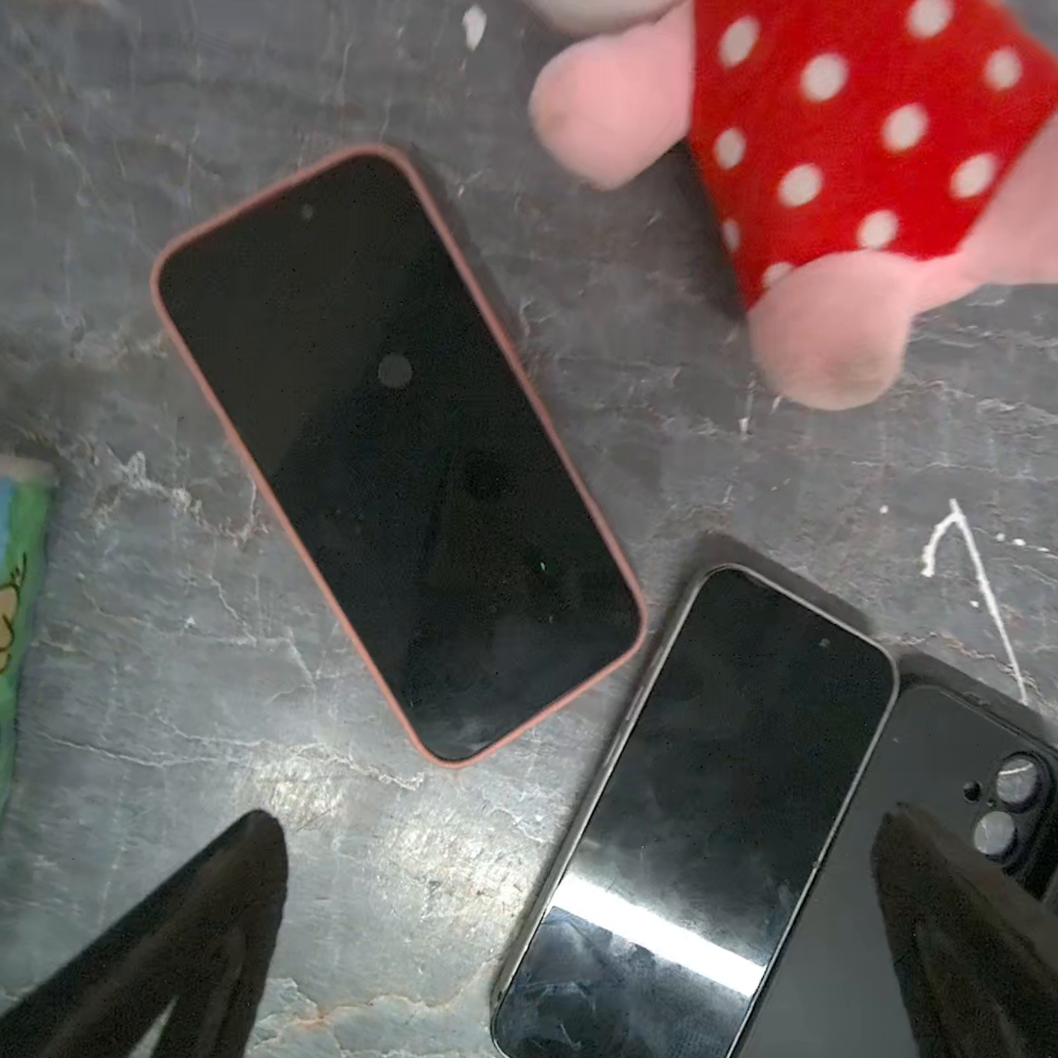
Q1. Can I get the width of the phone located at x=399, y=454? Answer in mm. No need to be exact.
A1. About 73 millimeters

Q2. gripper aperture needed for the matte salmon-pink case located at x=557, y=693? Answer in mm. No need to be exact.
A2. About 75 millimeters

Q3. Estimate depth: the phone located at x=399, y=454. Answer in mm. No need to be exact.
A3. About 170 millimeters

